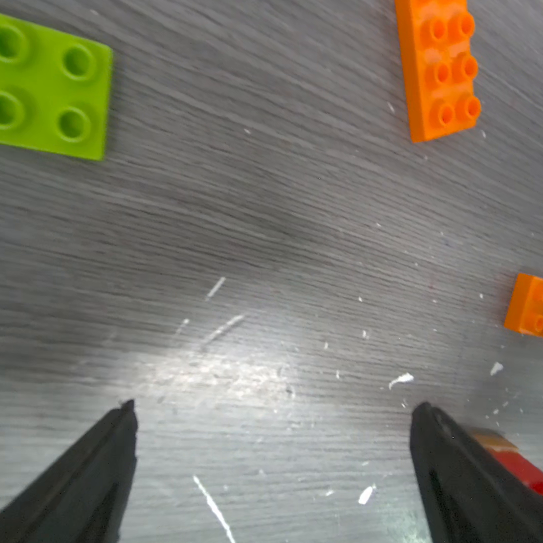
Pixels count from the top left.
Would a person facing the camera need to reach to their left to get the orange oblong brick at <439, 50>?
yes

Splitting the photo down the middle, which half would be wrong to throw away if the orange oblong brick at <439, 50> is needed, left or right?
right

